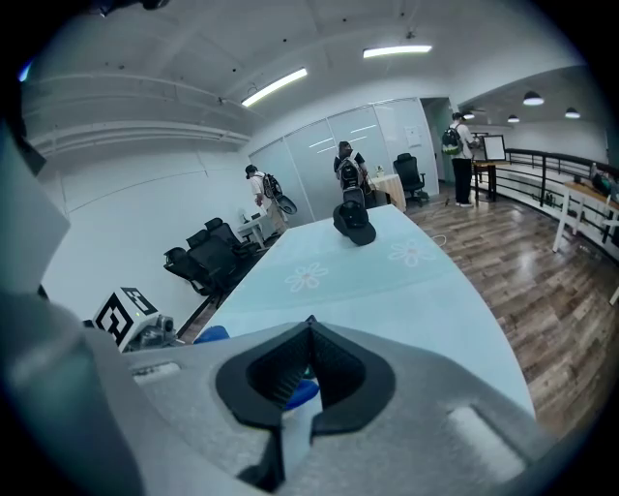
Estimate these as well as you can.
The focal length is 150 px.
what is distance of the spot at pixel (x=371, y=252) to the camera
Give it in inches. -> Close to 19.9 inches.
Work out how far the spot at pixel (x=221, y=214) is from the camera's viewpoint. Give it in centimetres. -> The depth is 264.0 centimetres.
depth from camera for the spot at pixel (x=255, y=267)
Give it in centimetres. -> Somewhere near 70.5 centimetres.
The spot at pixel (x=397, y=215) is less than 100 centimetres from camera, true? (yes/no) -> Yes.
